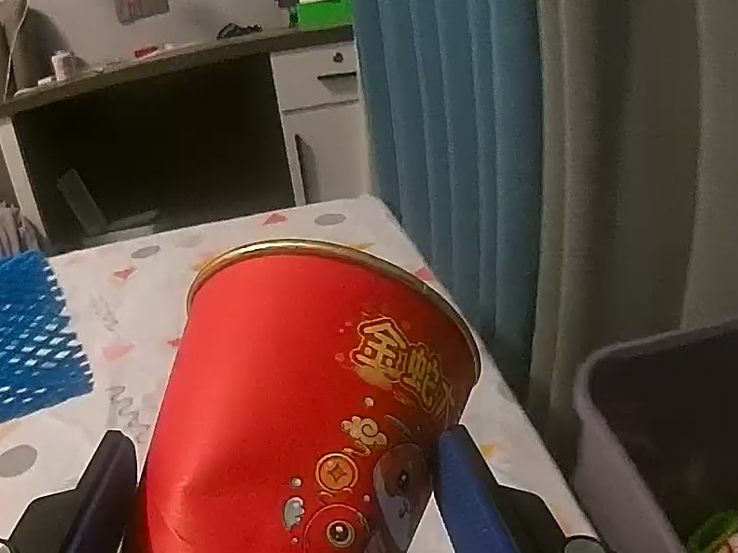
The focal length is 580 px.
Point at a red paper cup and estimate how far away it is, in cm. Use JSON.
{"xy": [307, 438], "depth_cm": 9.6}
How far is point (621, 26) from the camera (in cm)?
32.6
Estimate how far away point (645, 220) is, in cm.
38.5
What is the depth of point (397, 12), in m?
0.85
